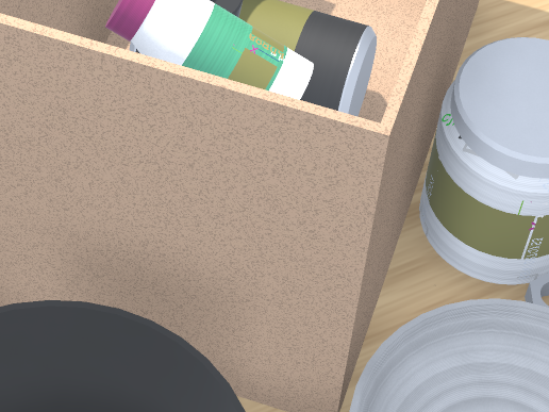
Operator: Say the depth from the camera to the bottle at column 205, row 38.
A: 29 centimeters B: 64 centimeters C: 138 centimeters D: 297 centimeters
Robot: B
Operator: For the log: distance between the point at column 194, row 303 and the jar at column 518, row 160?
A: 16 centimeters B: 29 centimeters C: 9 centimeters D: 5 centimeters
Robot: A
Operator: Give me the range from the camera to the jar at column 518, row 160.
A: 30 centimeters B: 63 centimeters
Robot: B
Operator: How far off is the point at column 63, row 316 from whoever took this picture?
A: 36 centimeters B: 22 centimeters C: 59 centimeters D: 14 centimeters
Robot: C
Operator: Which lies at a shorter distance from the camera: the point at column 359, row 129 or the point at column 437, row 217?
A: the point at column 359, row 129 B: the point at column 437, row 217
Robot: A
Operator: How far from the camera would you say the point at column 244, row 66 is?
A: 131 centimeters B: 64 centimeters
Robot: B
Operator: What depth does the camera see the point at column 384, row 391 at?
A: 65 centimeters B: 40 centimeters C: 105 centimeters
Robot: A
